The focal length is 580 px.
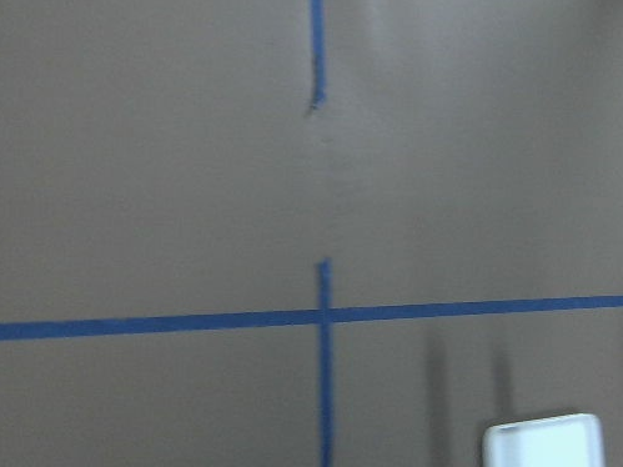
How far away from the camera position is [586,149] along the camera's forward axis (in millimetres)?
555

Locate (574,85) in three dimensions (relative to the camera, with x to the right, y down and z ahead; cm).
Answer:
(24.5, -13.8, 52.8)

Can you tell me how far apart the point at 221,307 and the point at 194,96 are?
136 millimetres

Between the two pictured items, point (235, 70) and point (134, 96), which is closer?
point (134, 96)

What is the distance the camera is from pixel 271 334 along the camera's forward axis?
41.2 cm

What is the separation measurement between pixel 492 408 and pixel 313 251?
206 millimetres

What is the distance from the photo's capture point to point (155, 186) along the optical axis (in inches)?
13.58

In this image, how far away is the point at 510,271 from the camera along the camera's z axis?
1.730ft

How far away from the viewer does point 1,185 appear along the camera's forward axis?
11.97 inches

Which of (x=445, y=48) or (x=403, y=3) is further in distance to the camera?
(x=445, y=48)

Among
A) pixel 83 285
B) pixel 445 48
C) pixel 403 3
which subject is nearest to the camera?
pixel 83 285

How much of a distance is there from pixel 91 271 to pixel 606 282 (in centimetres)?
47.7

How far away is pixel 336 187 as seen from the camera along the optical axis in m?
0.41

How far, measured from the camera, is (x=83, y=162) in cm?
32.2

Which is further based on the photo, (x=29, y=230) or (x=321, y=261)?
(x=321, y=261)

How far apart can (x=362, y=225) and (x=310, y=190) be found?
57 millimetres

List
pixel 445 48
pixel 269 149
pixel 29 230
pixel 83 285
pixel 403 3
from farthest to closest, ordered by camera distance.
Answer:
1. pixel 445 48
2. pixel 403 3
3. pixel 269 149
4. pixel 83 285
5. pixel 29 230

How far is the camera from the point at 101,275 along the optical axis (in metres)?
0.34

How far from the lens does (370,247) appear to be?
1.459 ft

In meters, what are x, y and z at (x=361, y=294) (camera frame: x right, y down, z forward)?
(0.039, 0.047, 0.455)

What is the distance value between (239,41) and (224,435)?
0.861 ft

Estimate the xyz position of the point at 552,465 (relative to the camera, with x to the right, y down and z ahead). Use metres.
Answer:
(0.196, 0.189, 0.470)
